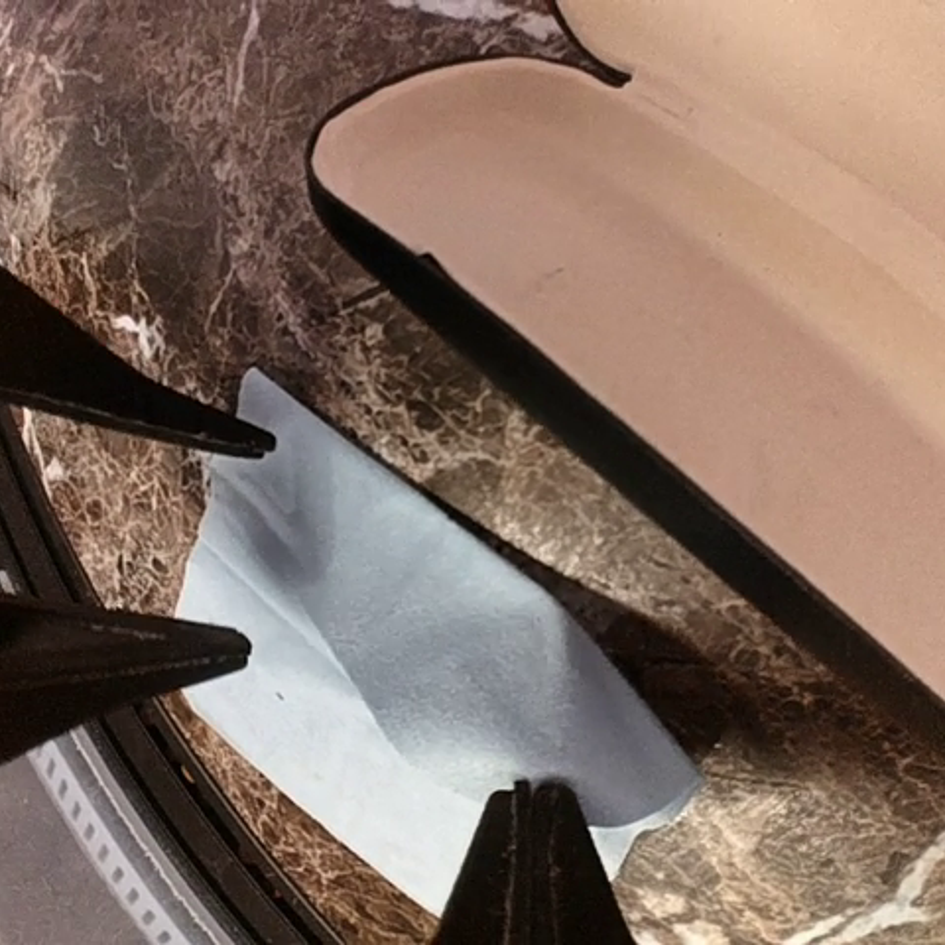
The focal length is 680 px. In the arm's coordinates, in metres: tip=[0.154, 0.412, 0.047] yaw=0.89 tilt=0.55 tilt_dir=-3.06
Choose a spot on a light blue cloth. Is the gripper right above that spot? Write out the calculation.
Light blue cloth: at (396, 664)
Spot straight below the gripper: (600, 730)
Error right in the picture: about -0.036 m
Error up in the picture: about 0.013 m
Picture right, in the arm's axes = (cos(yaw), sin(yaw)) = (cos(0.89), sin(0.89)) = (0.629, 0.777)
Picture up, in the arm's axes = (-sin(yaw), cos(yaw)) = (-0.777, 0.629)
Move = error right * picture right + error up * picture up = -0.036 * (0.629, 0.777) + 0.013 * (-0.777, 0.629) = (-0.033, -0.020) m
Target = tip + move = (0.154, 0.412) + (-0.033, -0.020) = (0.121, 0.392) m
Distance to move = sqrt((-0.033)^2 + (-0.020)^2) = 0.039 m
Lined up (within 0.02 m)? 0.039 >= 0.02, so no
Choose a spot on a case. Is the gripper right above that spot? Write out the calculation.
Case: at (825, 270)
Spot straight below the gripper: (600, 730)
Error right in the picture: about 0.040 m
Error up in the picture: about 0.083 m
Picture right, in the arm's axes = (cos(yaw), sin(yaw)) = (cos(0.89), sin(0.89)) = (0.629, 0.777)
Picture up, in the arm's axes = (-sin(yaw), cos(yaw)) = (-0.777, 0.629)
Move = error right * picture right + error up * picture up = 0.040 * (0.629, 0.777) + 0.083 * (-0.777, 0.629) = (-0.039, 0.083) m
Target = tip + move = (0.154, 0.412) + (-0.039, 0.083) = (0.115, 0.495) m
Distance to move = sqrt((-0.039)^2 + 0.083^2) = 0.092 m
Lined up (within 0.02 m)? 0.092 >= 0.02, so no
